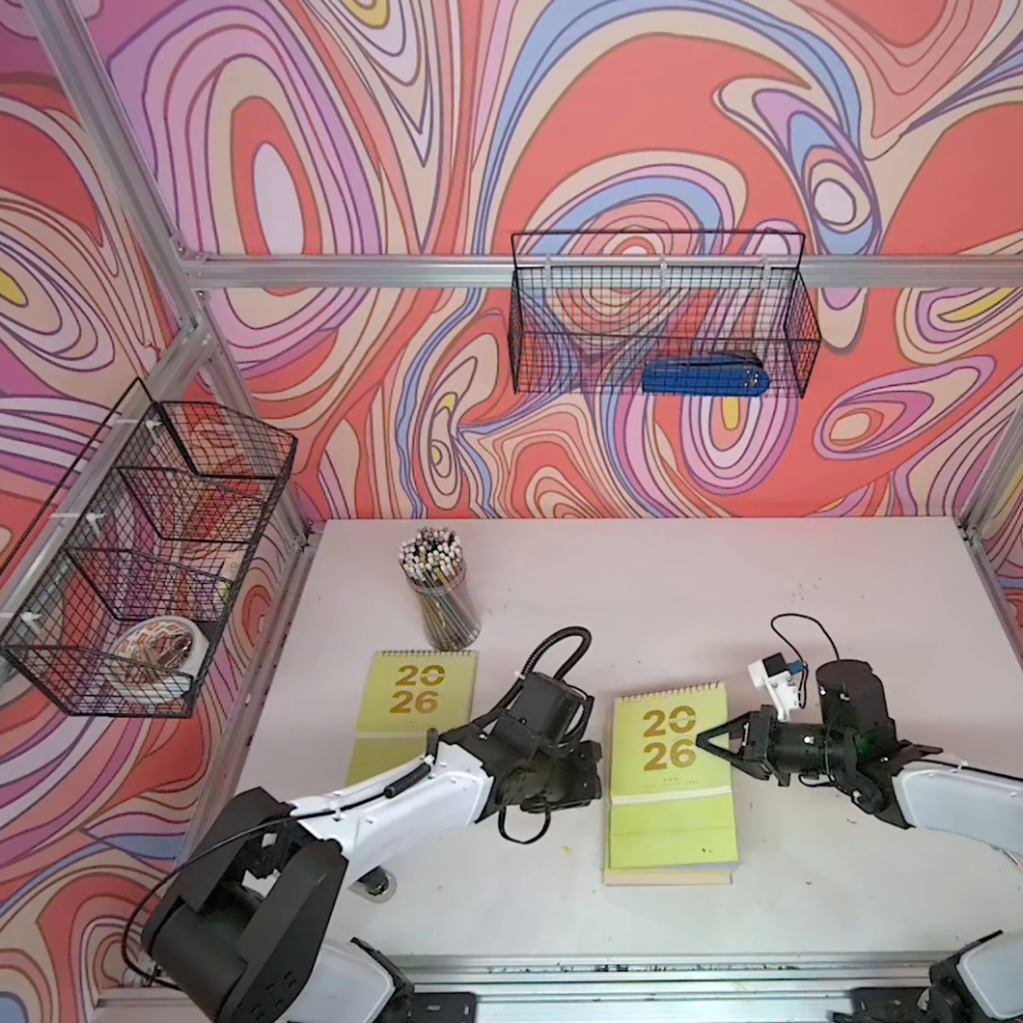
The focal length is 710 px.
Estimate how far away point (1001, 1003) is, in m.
0.615
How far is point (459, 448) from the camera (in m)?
1.147
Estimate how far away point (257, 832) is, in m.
0.454
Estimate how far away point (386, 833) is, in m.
0.502
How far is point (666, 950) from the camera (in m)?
0.795
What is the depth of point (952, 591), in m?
1.139
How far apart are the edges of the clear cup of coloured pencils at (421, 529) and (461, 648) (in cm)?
19.3
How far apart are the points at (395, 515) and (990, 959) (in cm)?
105.7
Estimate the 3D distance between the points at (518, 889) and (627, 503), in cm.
66.2
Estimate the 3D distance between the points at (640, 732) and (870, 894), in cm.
33.0
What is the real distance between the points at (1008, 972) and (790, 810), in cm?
33.1
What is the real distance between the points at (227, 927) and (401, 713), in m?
0.535
